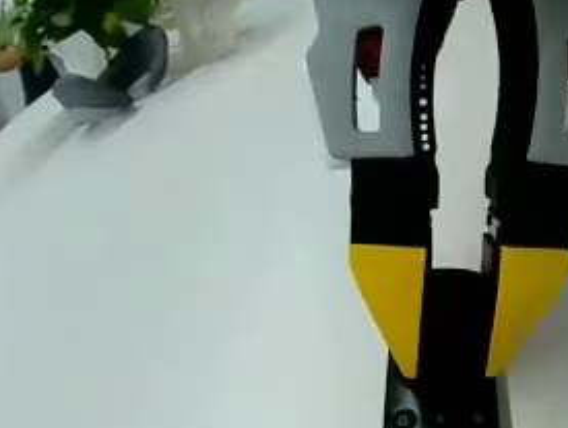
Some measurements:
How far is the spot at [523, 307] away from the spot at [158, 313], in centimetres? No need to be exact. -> 17 centimetres
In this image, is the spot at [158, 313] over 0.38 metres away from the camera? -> no
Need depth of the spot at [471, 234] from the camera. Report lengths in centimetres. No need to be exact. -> About 19 centimetres.
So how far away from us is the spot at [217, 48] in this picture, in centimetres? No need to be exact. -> 59 centimetres from the camera.
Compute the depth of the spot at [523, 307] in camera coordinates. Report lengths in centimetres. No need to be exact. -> 10 centimetres.
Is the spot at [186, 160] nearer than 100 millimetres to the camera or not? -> no
